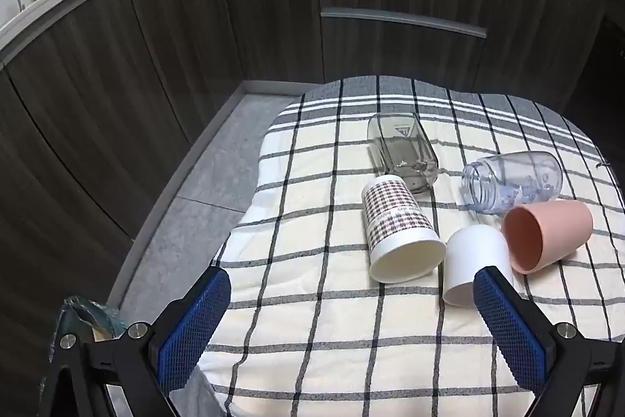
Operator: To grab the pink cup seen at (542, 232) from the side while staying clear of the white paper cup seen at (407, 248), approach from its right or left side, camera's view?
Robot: right
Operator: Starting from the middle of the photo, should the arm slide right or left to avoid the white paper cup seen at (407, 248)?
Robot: left
